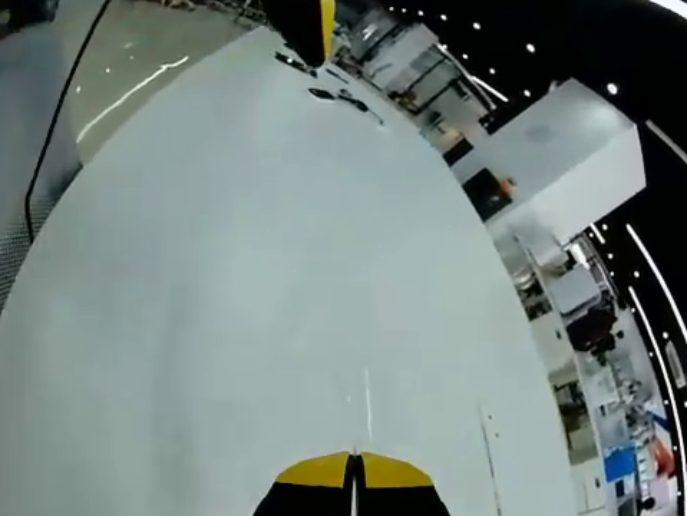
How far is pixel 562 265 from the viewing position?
2.153 m

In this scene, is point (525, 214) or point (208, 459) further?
point (525, 214)

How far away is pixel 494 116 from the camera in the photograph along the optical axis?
2942mm

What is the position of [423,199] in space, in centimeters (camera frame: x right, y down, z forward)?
(21.1, -15.9, 77.6)

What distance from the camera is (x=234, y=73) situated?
534 mm

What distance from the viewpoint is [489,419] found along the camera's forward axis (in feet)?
1.286

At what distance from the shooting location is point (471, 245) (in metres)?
0.860

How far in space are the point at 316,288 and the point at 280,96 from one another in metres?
0.494

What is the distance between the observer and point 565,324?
1.899m

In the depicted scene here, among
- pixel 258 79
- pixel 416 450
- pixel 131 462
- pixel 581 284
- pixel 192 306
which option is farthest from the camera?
pixel 581 284

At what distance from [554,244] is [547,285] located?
1.239 feet

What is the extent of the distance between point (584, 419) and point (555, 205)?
2.937m

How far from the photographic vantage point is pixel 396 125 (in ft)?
4.053

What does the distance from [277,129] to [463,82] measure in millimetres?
6264

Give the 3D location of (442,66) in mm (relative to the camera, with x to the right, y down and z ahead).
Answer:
(1880, -3914, 4922)

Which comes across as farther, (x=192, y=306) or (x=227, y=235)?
(x=227, y=235)

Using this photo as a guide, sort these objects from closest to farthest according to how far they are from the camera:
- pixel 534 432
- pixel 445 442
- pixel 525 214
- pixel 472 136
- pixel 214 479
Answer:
1. pixel 214 479
2. pixel 445 442
3. pixel 534 432
4. pixel 525 214
5. pixel 472 136

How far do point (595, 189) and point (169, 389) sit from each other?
3.409 m

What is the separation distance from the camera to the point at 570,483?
0.507 metres

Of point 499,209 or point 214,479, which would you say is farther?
point 499,209

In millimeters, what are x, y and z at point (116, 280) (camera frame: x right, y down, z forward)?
(-170, 9, 180)

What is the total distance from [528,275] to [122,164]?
328.6 cm

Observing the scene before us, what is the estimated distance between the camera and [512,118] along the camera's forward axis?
270.7cm
